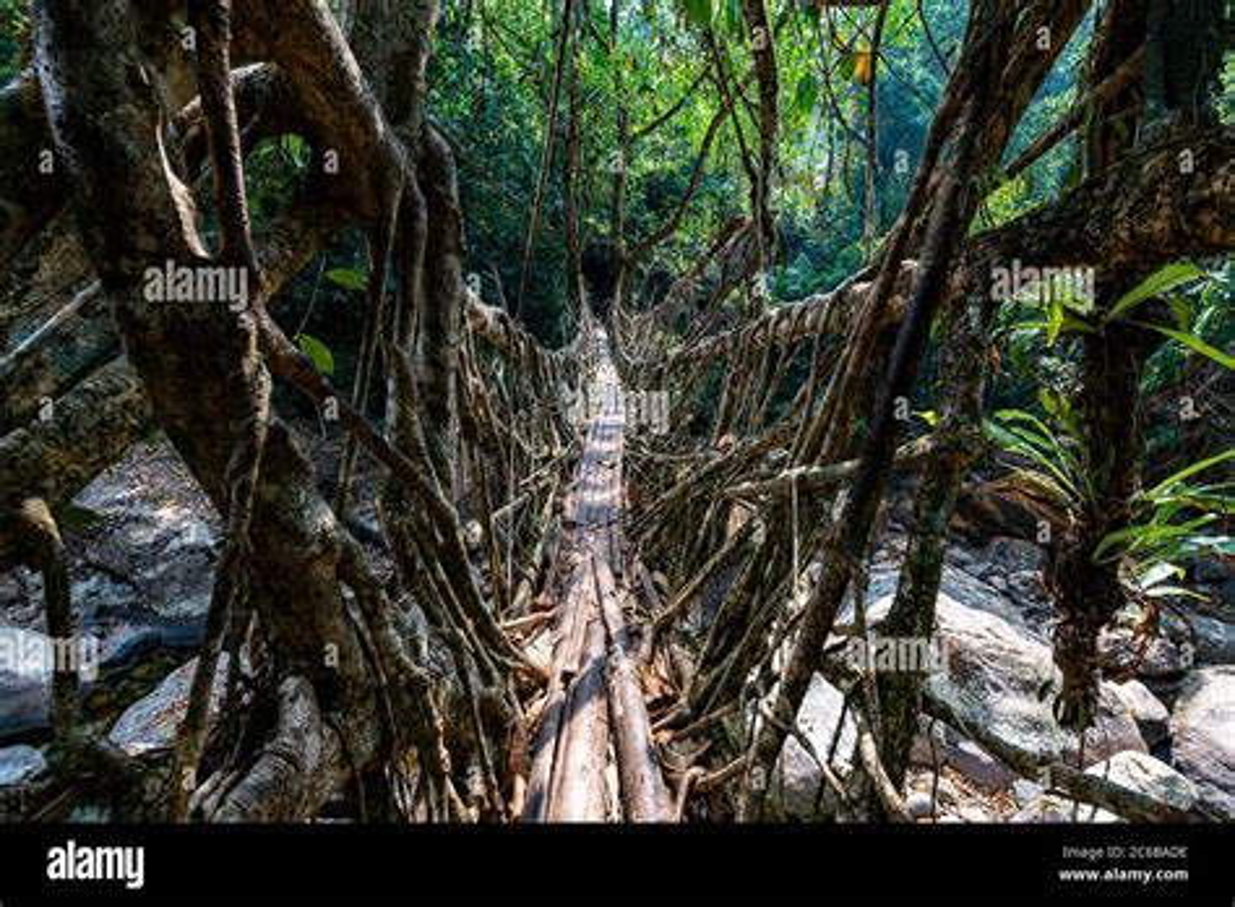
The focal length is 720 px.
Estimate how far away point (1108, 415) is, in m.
2.699
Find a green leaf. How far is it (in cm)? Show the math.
Pixel: (1155, 287)
Opposite edges: (1108, 314), (1197, 267)
Size in the image = √((1197 − 1108)² + (314 − 267)²) = 101 px
Physical size ≈ 31.9 cm
Distance from the camera = focal length × physical size / size in the image = 720 × 31.9 / 101 = 227.4 cm
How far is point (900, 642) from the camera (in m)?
2.624
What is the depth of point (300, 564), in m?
2.579
